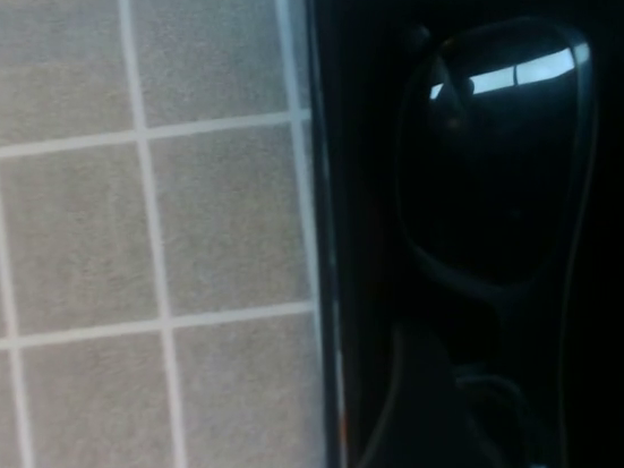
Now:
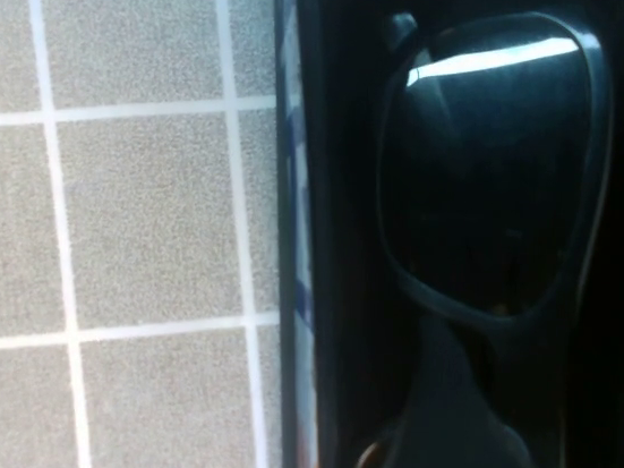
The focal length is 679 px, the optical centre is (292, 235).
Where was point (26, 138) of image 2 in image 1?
[123, 154]
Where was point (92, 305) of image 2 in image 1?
[181, 296]
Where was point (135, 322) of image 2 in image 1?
[218, 309]
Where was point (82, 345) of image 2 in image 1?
[173, 330]
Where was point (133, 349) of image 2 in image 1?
[217, 334]
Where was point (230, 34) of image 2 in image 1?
[293, 55]
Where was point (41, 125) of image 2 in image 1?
[135, 142]
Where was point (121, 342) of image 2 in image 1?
[207, 328]
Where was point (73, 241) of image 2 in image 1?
[164, 241]
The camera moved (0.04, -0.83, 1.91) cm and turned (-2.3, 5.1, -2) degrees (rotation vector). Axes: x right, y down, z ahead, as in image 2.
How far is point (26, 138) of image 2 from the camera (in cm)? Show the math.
Same point in image 1: (123, 154)
Lens distortion: small
With the camera's turn undone = (123, 154) rotated by (2.3, -5.1, 2) degrees = (60, 117)
Shift in x = 60 - 26 = 34 px
Pixels from centre = 60 - 292 = -232 px
Depth = (focal length * move right - pixels from centre * move ahead) / shift = (679 * 0.04 - (-232) * 1.91) / 34 = (27.16 - (-443.12)) / 34 = 470.28 / 34 = 13.8 cm
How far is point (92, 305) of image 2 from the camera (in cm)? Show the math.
Same point in image 1: (181, 296)
Lens distortion: small
With the camera's turn undone = (181, 296) rotated by (2.3, -5.1, 2) degrees = (117, 264)
Shift in y = 264 - 305 = -41 px
Pixels from centre = 264 - 235 = 29 px
Depth = (focal length * move down - pixels from centre * move ahead) / shift = (679 * (-0.83) - 29 * 1.91) / (-41) = (-563.57 - 55.39) / (-41) = -618.96 / (-41) = 15.1 cm
